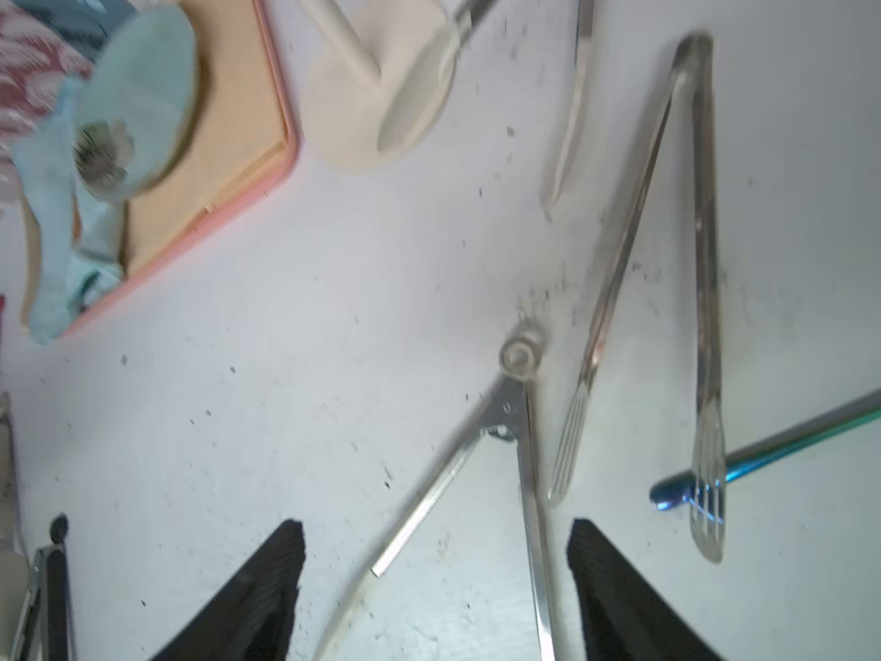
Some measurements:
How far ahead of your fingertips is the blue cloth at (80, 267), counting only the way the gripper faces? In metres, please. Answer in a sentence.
Depth-wise, along the approach, the blue cloth at (80, 267) lies in front of the fingers by 0.268 m.

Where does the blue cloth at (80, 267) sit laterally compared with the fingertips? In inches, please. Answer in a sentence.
Laterally, the blue cloth at (80, 267) lies away from the gripper tips by 13.1 in left.

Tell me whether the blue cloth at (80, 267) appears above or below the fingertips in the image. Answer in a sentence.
The blue cloth at (80, 267) appears above the fingertips in the image.

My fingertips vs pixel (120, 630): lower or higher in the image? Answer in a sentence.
In the image, the fingertips appear higher than pixel (120, 630).

